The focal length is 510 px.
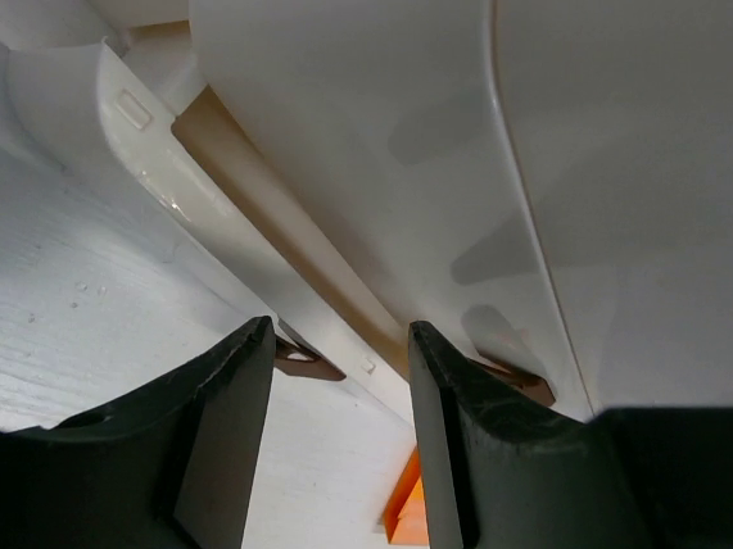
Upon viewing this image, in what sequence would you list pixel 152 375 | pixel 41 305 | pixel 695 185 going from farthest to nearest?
pixel 152 375 > pixel 41 305 > pixel 695 185

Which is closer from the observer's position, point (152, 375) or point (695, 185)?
point (695, 185)

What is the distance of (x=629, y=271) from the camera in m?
0.086

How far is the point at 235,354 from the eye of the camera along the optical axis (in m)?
0.109

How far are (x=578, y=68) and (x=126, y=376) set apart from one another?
0.199 metres

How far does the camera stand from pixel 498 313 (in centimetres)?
12.1

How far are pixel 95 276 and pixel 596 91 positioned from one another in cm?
17.7

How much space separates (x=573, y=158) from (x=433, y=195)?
0.028 meters

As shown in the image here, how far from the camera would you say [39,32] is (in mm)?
149

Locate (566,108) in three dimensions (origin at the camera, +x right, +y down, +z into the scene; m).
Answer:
(0.026, -0.022, 0.066)

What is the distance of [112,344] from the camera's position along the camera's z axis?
0.194m

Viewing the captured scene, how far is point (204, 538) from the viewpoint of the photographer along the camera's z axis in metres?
0.086

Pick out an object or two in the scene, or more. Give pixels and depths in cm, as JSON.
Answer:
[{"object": "brown handle", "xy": [310, 364], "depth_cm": 19.8}]

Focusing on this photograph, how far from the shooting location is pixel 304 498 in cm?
31.2

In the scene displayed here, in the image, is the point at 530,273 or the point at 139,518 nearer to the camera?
the point at 139,518

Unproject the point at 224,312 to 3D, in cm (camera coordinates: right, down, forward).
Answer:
(-6.5, 1.7, 22.8)

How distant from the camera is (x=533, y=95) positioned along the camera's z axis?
6.6 cm

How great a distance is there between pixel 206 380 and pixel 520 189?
6.5cm
